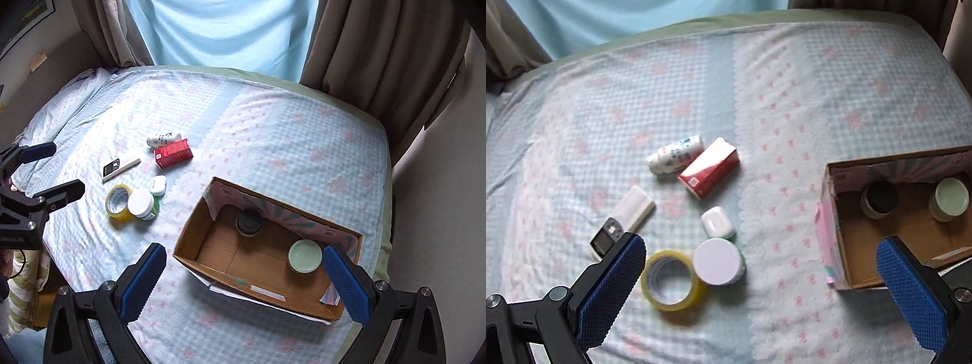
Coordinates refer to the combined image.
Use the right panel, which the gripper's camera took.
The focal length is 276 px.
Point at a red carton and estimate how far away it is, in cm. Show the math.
Location: (710, 170)
Edges: (689, 188), (732, 145)
Size in pixels = √((732 - 689)² + (188 - 145)²) = 61 px
Physical size ≈ 10.6 cm
Distance = focal length · physical size / size in pixels = 276 · 10.6 / 61 = 48.0 cm
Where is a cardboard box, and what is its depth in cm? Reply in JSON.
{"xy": [841, 242], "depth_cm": 32.1}
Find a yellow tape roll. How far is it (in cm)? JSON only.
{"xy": [672, 279], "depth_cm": 40.1}
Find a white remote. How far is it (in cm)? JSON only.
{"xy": [624, 220], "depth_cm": 43.8}
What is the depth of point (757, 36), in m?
0.665
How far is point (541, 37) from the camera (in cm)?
84.7
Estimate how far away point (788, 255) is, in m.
0.415
